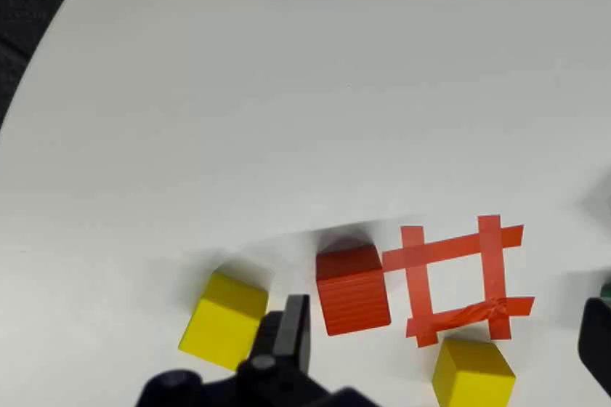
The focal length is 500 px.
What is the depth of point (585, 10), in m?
0.354
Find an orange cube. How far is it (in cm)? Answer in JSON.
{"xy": [352, 284], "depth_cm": 36.0}
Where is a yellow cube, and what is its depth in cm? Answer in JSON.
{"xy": [224, 316], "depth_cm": 36.6}
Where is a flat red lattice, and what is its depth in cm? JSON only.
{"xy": [460, 281], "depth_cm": 42.3}
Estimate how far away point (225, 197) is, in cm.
38.6
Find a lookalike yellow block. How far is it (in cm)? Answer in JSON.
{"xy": [475, 377], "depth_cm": 39.7}
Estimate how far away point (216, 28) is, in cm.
34.5
